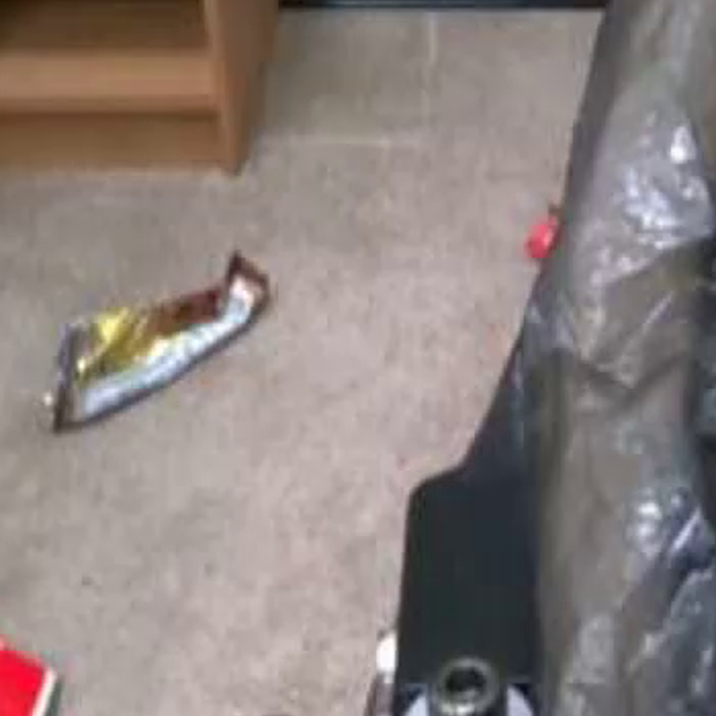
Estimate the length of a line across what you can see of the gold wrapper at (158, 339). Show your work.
Real size ≈ 18.4 cm
Endpoints: (55, 382), (269, 294)
Size in the image = √((269 - 55)² + (382 - 294)²) = 231 px
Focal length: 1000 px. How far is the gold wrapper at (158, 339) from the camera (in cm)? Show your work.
Depth = focal length · real size / size in the image = 1000 · 18.4 / 231 = 79.7 cm
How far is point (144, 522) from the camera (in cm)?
71.9
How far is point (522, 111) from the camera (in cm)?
108.9
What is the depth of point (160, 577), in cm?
68.6
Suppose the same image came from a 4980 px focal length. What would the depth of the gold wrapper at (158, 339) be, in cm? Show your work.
Depth = focal length · real size / size in the image = 4980 · 18.4 / 231 = 396.7 cm
